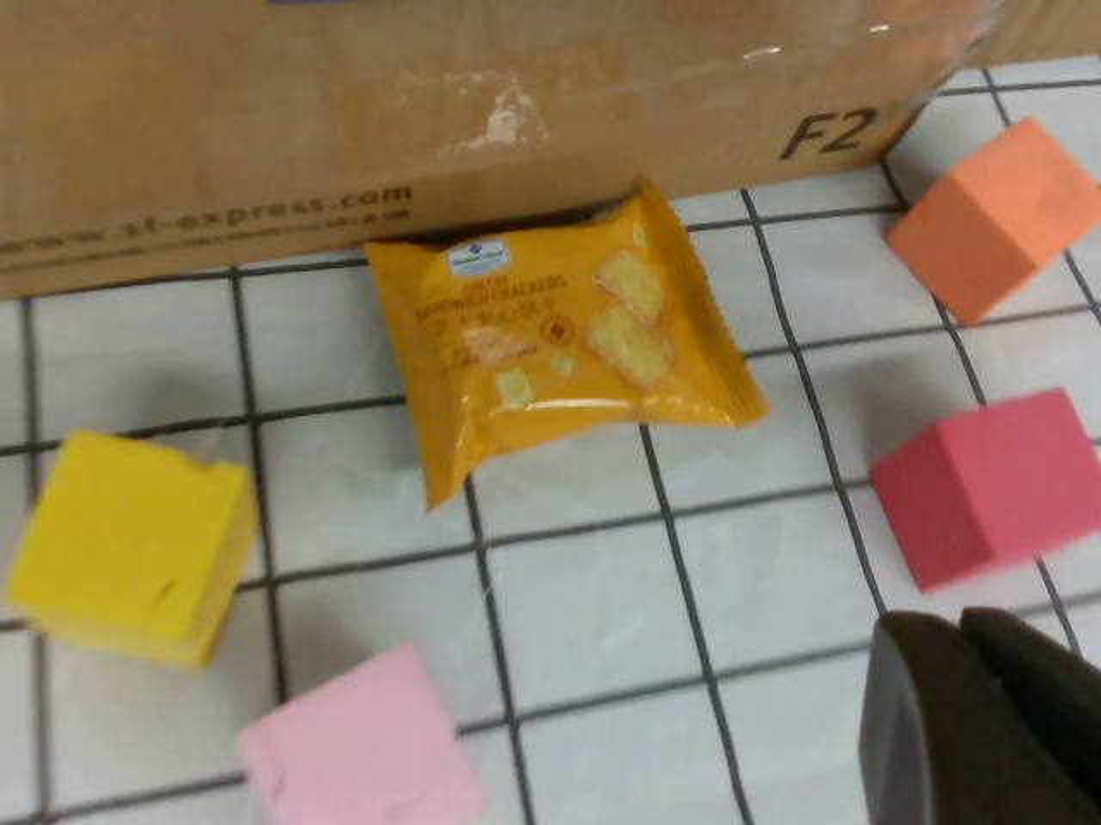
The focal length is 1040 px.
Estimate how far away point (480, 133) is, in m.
0.231
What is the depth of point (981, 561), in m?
0.234
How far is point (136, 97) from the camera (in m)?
0.191
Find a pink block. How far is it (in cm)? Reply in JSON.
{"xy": [363, 763], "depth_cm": 18.7}
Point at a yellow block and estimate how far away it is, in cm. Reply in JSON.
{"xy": [129, 542], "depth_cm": 19.6}
